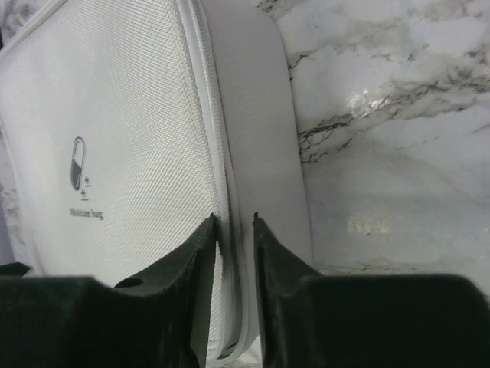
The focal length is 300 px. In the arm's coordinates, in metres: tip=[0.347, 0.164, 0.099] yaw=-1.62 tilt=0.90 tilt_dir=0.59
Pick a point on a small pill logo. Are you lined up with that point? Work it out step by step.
Small pill logo: pixel (79, 145)
Where the gripper would land if lowered straight down: (276, 207)
Error right in the picture: about -0.120 m
Error up in the picture: about 0.038 m
Picture right, in the arm's axes = (cos(yaw), sin(yaw)) = (cos(-1.62), sin(-1.62)) = (-0.049, -0.999)
Picture up, in the arm's axes = (-sin(yaw), cos(yaw)) = (0.999, -0.049)
Move = error right * picture right + error up * picture up = -0.120 * (-0.049, -0.999) + 0.038 * (0.999, -0.049) = (0.044, 0.118) m
Goal = tip + move = (0.347, 0.164) + (0.044, 0.118) = (0.391, 0.282) m
Length of the move = sqrt(0.044^2 + 0.118^2) = 0.126 m
Lined up (within 0.02 m)? 0.126 >= 0.02, so no
